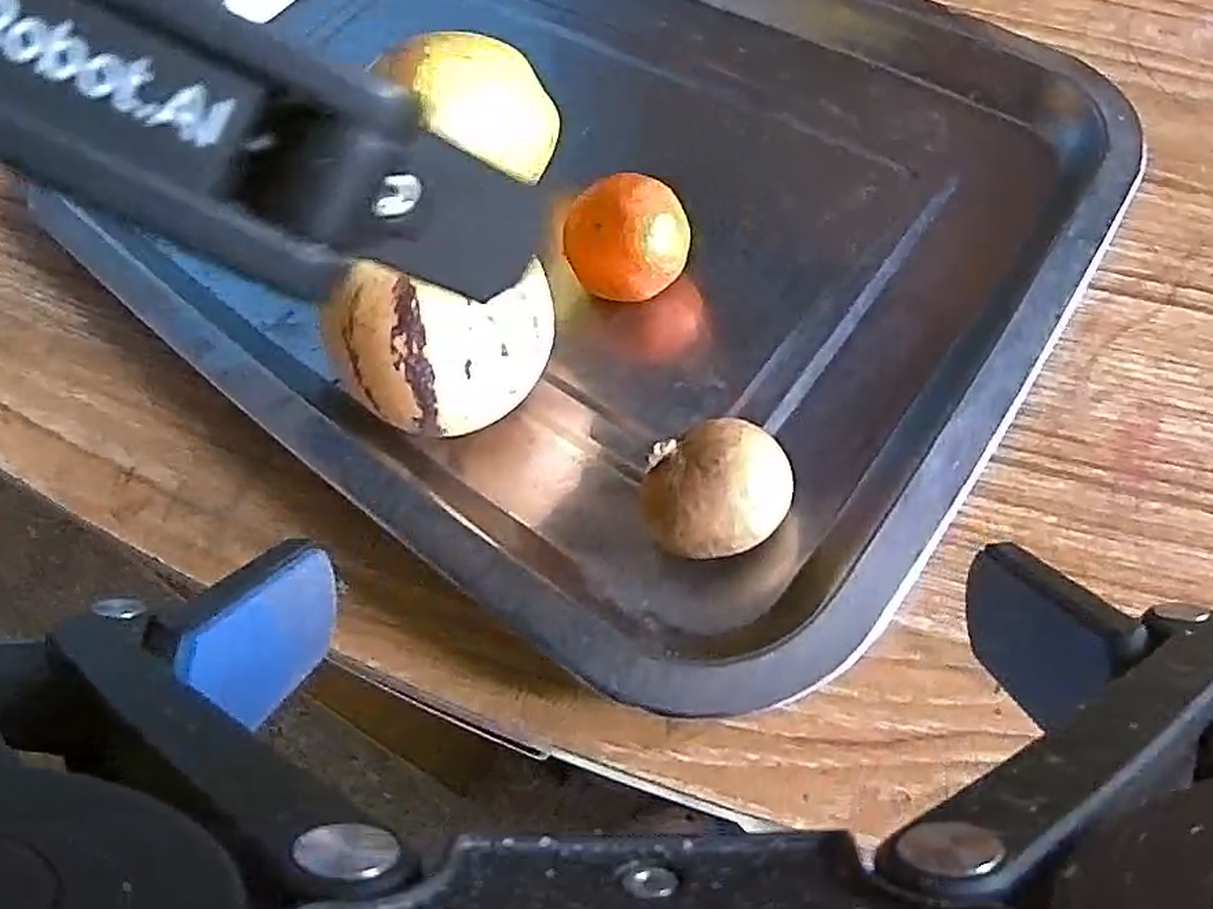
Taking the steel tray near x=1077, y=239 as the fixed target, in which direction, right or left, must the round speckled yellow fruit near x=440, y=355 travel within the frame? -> right
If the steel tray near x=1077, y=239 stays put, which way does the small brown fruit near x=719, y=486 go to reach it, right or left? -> right
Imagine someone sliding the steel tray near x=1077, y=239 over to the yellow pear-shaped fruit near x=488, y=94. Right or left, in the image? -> left
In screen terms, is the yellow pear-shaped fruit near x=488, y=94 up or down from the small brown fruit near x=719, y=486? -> up
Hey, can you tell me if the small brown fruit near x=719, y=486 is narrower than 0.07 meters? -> yes
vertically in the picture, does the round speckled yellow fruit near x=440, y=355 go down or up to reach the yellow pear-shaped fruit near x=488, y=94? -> up
